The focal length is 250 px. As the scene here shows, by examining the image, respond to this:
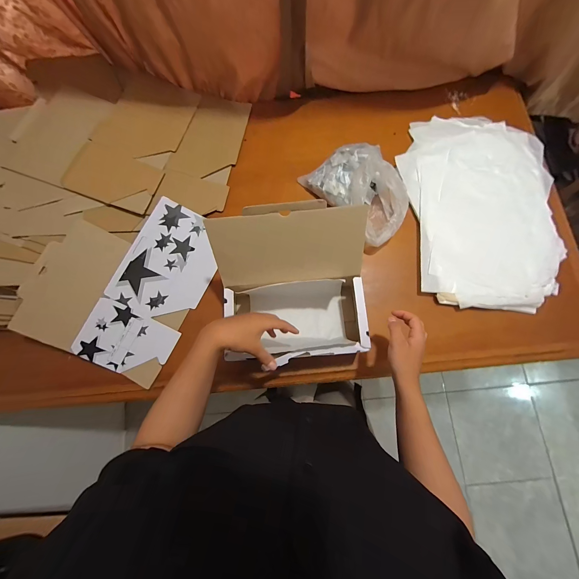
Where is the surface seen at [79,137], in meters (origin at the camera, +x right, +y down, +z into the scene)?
(-0.576, -0.417, 0.691)

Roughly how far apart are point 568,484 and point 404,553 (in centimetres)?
170.6

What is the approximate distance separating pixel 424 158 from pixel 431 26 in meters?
0.259

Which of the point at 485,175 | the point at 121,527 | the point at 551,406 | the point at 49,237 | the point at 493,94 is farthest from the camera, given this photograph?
the point at 551,406

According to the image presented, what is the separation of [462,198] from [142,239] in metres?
0.795

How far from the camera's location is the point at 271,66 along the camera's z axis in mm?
646

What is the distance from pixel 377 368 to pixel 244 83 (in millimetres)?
798

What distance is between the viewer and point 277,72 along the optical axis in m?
0.667

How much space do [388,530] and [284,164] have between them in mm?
746

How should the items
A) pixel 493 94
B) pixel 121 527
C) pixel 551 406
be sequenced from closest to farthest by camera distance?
pixel 121 527 < pixel 493 94 < pixel 551 406

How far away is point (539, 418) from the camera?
121.2 cm

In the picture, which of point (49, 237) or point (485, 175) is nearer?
point (49, 237)

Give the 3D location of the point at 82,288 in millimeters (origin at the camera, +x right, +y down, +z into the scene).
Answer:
(-520, -1, 633)

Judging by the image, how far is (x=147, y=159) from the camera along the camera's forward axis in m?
0.636

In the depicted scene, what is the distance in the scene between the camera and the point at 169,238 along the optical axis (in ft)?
2.048

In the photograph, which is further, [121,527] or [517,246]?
[517,246]

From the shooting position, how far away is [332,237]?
0.465 meters

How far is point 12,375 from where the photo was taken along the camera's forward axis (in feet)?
2.279

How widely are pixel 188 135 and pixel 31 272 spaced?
0.495 metres

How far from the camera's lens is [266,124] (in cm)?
71.4

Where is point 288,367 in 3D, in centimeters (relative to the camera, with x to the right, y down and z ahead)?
(-0.2, 17.9, 57.5)

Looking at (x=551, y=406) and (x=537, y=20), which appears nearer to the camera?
(x=537, y=20)

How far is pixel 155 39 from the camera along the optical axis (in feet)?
1.927
